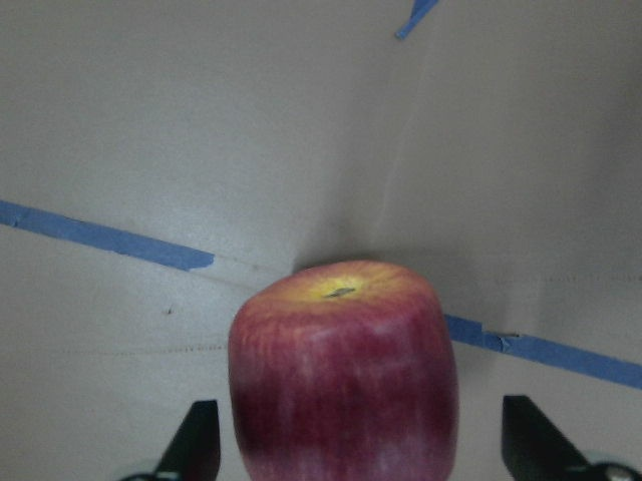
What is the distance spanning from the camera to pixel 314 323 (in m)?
0.127

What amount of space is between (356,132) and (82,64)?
0.106 meters

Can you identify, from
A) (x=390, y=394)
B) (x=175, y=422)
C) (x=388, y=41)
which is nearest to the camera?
(x=390, y=394)

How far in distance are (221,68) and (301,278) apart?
8.2cm

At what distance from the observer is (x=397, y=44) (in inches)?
6.44

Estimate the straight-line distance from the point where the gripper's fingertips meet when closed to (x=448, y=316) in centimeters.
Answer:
5.2

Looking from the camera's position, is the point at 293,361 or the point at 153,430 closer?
the point at 293,361

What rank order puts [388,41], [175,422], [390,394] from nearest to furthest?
[390,394] → [388,41] → [175,422]

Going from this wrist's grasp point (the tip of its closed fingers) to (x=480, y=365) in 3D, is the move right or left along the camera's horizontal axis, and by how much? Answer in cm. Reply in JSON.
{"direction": "right", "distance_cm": 5.1}

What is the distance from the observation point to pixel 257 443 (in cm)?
13.0

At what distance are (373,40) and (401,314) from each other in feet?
0.319

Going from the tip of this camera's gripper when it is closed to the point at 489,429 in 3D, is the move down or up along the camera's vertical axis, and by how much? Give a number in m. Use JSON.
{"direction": "down", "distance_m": 0.020}

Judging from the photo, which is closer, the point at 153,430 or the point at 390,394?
the point at 390,394

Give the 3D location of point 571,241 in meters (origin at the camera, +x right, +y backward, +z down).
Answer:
(0.093, -0.173, 0.000)

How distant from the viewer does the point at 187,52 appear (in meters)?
0.171

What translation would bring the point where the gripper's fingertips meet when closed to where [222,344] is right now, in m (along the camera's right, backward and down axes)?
(-0.054, -0.034, -0.015)

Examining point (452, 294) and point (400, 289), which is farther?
point (452, 294)

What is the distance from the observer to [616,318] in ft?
0.583

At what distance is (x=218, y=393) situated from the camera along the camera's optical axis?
0.655 feet

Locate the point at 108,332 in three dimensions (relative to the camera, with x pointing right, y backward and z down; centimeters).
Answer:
(-9.1, -19.8, 3.8)

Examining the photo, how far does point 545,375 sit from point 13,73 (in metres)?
0.239

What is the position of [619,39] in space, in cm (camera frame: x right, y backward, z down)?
(10.1, -15.7, -6.9)

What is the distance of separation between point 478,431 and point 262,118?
0.153 meters

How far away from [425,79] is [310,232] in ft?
0.230

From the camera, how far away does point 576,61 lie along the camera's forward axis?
6.28 inches

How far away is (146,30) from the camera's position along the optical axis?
0.559 feet

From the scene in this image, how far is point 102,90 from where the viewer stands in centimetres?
17.6
